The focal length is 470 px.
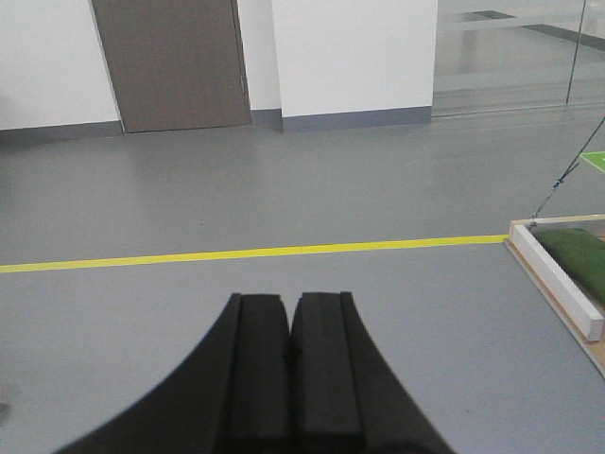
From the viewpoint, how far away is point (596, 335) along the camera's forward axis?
119.8 cm

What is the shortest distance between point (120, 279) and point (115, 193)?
811 millimetres

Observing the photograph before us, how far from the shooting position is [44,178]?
2.627 meters

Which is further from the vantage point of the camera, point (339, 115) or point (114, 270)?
point (339, 115)

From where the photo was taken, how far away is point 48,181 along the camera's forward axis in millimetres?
2591

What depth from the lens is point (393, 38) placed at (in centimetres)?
268.6

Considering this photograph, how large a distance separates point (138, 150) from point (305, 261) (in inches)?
66.02

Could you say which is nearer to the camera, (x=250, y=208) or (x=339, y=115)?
(x=250, y=208)

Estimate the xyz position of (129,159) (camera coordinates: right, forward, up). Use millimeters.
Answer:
(-972, 2795, 280)

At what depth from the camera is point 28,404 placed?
1.208m

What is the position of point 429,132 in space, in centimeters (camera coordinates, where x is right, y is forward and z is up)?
(80.4, 272.3, 42.7)

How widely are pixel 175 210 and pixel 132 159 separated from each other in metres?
0.827

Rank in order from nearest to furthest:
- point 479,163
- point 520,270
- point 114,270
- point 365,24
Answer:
point 520,270 → point 114,270 → point 479,163 → point 365,24

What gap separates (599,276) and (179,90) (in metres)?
2.587

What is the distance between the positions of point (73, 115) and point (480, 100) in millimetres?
2676

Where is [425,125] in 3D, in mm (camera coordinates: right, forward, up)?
(818, 2847, 493)

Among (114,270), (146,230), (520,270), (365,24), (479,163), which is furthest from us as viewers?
(365,24)

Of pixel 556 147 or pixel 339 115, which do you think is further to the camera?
pixel 339 115

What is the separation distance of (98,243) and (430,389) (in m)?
1.408

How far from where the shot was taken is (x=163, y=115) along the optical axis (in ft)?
10.446

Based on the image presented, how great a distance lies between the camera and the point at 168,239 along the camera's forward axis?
1.901 meters

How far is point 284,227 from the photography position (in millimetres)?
1905

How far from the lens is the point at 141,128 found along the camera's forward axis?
322.7 centimetres
